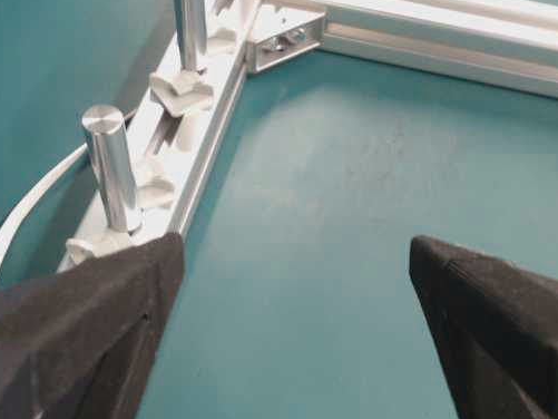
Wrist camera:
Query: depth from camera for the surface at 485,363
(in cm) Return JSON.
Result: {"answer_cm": 13.2}
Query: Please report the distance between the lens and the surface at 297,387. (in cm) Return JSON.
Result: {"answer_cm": 24.3}
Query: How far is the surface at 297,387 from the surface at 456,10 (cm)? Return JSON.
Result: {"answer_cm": 19.3}
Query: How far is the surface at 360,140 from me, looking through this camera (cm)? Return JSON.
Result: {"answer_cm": 31.3}
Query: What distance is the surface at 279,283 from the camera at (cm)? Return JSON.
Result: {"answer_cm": 26.7}
